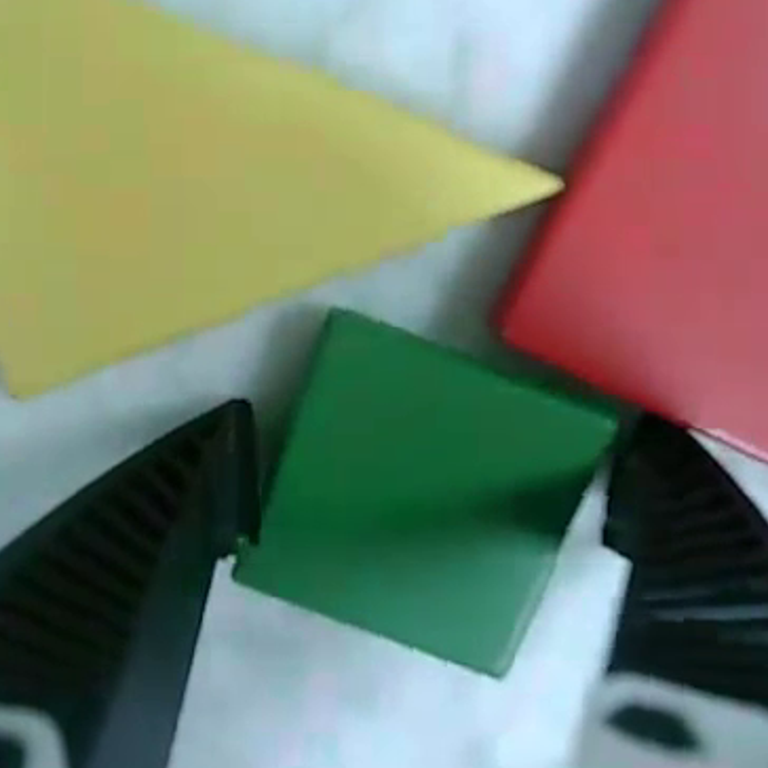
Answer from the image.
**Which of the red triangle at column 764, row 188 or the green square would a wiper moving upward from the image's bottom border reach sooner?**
The green square

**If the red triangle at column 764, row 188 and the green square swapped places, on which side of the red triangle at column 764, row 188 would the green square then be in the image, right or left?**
Right

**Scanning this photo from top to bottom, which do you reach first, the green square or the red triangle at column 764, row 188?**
The red triangle

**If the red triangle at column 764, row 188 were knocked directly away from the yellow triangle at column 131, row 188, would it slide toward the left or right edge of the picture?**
Right

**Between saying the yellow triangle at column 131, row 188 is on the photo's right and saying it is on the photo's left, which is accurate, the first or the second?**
The second

